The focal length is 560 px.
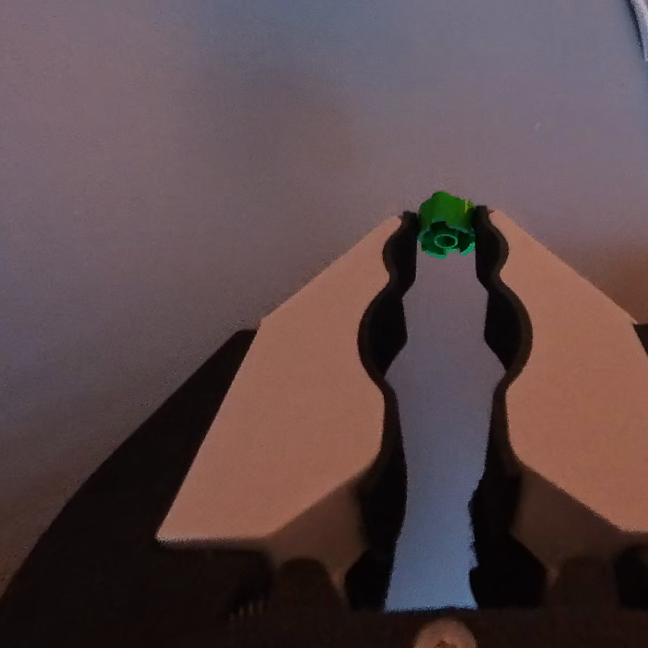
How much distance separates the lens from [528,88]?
20.2 centimetres

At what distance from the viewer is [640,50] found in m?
0.215

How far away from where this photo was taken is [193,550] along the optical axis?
7.1cm

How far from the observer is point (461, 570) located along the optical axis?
0.556 feet

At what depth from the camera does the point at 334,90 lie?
19.0cm

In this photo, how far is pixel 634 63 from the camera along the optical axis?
0.699 ft

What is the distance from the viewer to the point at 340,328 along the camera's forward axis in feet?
0.321
